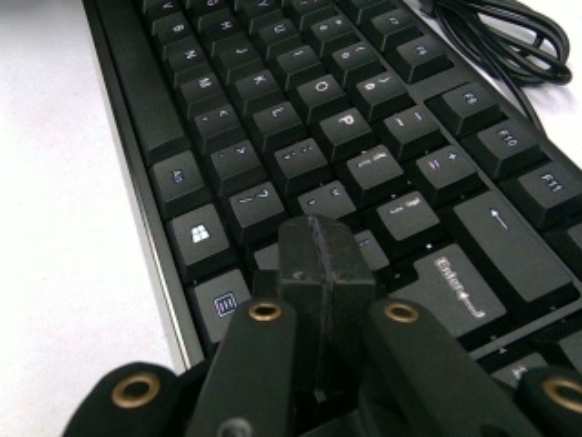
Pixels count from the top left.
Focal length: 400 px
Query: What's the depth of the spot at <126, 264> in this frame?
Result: It's roughly 0.133 m from the lens.
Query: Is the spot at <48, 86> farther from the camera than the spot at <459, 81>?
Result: yes
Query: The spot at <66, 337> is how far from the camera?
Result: Maybe 0.121 m.
